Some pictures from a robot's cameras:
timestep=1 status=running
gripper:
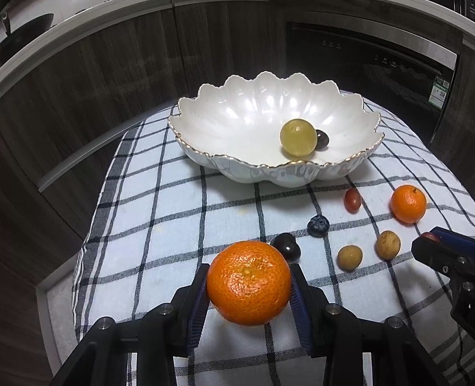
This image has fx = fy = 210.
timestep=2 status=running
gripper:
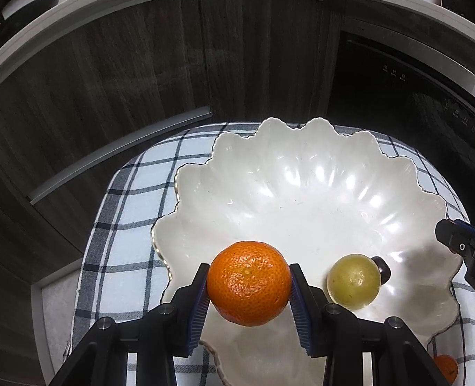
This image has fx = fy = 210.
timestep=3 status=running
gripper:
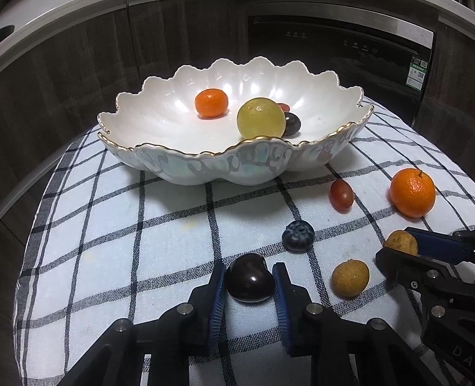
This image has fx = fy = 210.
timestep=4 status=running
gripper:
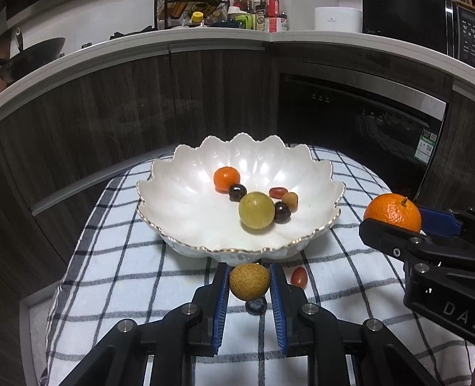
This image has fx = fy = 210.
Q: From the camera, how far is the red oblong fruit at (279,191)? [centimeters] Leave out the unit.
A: 33.2
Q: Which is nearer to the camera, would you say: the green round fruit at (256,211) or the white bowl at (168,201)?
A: green round fruit
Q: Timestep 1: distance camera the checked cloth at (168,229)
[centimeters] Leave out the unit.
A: 21.6
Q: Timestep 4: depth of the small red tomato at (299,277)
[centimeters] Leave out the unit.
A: 20.9
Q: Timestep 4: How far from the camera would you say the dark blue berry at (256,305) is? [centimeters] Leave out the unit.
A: 18.7
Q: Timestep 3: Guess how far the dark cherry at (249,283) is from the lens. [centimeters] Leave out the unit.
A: 10.0
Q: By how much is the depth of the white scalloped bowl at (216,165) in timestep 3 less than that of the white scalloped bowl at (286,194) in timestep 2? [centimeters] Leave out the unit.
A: 11.7
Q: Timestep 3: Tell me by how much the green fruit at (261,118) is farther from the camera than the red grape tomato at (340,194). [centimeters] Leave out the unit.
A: 3.4
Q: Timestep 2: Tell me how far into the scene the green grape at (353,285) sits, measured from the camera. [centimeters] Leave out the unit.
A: 13.1
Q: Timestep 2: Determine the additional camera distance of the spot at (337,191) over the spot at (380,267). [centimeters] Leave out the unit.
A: 8.5
